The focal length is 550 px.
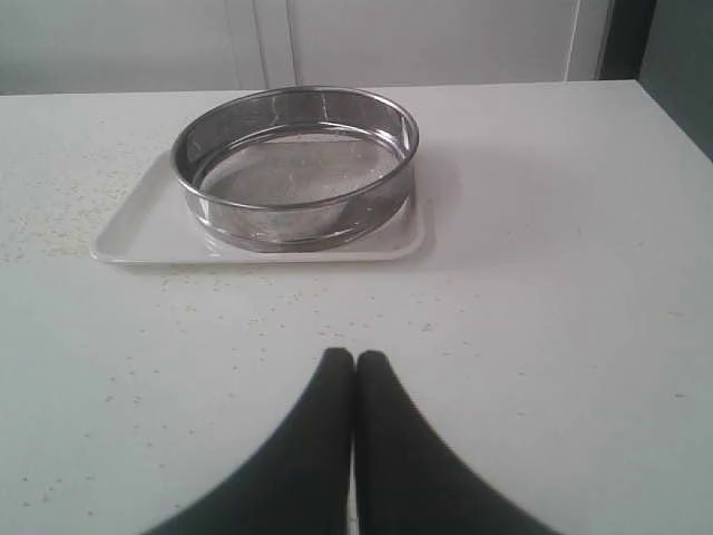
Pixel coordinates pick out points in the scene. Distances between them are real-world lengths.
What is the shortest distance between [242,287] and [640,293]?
27.0 centimetres

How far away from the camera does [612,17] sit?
3.199 feet

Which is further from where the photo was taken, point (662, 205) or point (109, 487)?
point (662, 205)

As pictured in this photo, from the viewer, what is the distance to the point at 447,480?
71 millimetres

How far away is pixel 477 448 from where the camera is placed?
0.280m

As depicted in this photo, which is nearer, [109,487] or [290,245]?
[109,487]

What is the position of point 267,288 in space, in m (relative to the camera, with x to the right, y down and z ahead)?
(-0.062, 0.031, 0.390)

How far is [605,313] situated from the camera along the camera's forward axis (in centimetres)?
35.1

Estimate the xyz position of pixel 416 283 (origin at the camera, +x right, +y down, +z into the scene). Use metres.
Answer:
(0.043, 0.028, 0.384)

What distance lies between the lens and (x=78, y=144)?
607 millimetres

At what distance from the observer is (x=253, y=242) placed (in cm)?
40.4

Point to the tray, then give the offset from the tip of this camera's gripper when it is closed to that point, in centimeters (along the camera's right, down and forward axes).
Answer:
(135, 233), offset (-18.1, -4.1, 33.6)

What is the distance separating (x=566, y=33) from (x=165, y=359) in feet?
3.145

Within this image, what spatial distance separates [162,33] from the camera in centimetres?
105.4

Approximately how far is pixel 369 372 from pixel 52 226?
0.452 m

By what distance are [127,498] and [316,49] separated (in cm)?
92.5

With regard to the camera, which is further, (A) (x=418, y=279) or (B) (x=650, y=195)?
(B) (x=650, y=195)

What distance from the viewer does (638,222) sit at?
0.430 meters

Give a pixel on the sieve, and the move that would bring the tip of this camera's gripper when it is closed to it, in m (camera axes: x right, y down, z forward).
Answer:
(298,167), offset (-0.054, -0.105, 0.405)
